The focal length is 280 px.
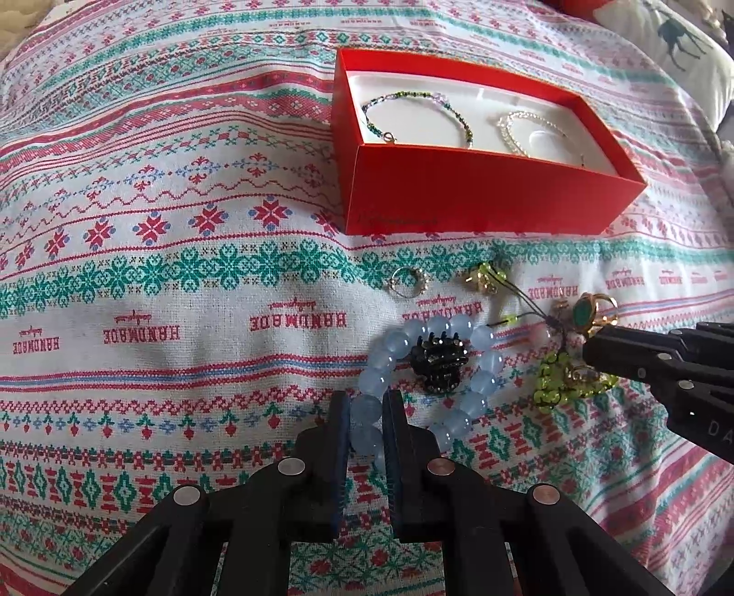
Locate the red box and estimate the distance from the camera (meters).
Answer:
[482,193], 0.146 meters

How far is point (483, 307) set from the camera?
158 millimetres

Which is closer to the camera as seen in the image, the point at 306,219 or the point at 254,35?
the point at 306,219

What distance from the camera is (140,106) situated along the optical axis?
16.5cm

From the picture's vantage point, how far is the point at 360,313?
0.471 feet

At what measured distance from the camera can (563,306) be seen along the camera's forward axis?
0.17 meters

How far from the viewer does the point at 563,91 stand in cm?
17.5

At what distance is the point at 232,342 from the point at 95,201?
0.11m

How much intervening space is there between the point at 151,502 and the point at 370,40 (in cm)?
34.1

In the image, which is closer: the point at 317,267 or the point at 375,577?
the point at 375,577

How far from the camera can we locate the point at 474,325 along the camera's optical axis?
0.15 meters

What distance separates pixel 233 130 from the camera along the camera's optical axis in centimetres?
15.9

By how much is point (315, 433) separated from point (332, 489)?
0.087 ft

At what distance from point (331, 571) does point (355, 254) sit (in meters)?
0.14

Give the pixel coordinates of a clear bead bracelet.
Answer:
[528,131]

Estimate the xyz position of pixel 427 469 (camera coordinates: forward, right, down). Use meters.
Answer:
(0.074, 0.015, 0.039)

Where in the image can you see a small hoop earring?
[408,282]

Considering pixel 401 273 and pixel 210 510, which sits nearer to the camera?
pixel 210 510

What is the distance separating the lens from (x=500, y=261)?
166 millimetres

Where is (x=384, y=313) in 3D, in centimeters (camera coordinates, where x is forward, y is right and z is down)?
(14.9, 0.7, 0.3)

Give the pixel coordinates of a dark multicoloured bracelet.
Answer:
(415, 117)
